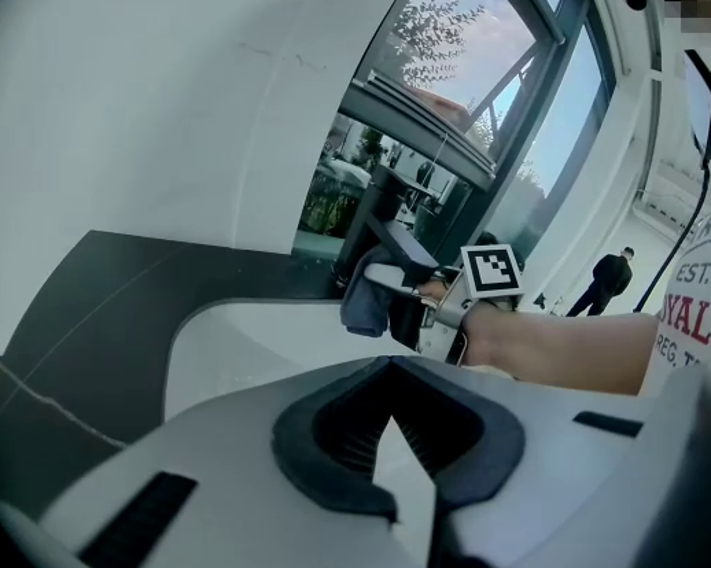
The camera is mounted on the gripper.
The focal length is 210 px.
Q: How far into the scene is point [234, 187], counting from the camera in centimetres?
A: 26.4 centimeters
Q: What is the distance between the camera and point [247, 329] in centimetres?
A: 23.7 centimeters
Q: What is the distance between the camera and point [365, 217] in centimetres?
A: 26.4 centimeters
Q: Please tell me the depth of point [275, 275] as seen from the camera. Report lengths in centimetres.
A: 30.1 centimeters
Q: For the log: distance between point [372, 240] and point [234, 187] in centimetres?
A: 21.6 centimeters
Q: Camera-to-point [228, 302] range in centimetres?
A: 24.8 centimeters
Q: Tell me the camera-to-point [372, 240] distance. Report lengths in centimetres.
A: 28.9 centimeters
